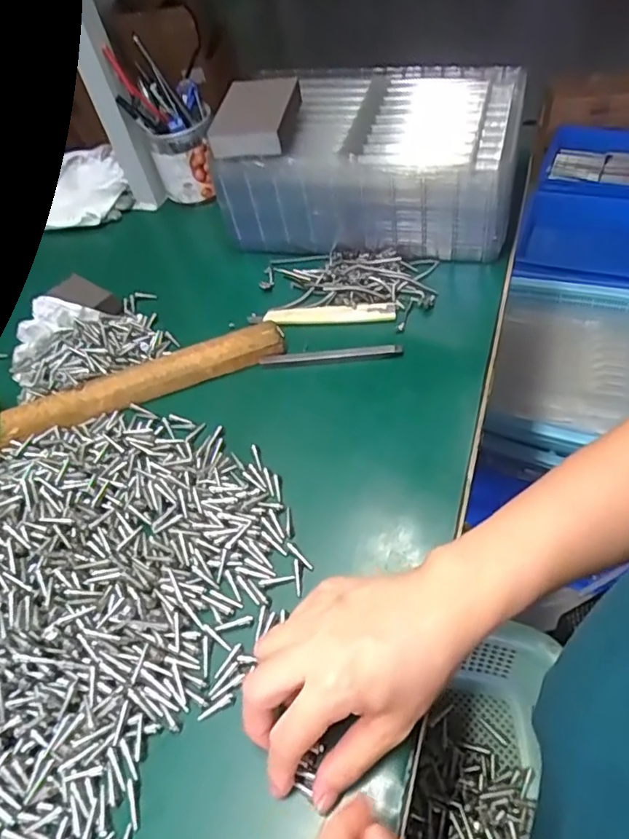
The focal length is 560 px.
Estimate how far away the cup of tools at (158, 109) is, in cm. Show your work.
Edges: (108, 46), (196, 204)
Physical span ≈ 20.3 cm
Apparent span = √((196 - 108)² + (204 - 46)²) = 181 px
Depth = focal length · physical span / apparent span = 560 · 20.3 / 181 = 62.8 cm
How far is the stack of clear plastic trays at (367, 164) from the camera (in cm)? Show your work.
Edges: (213, 156), (515, 172)
Physical span ≈ 31.1 cm
Apparent span = √((515 - 213)² + (172 - 156)²) = 302 px
Depth = focal length · physical span / apparent span = 560 · 31.1 / 302 = 57.7 cm
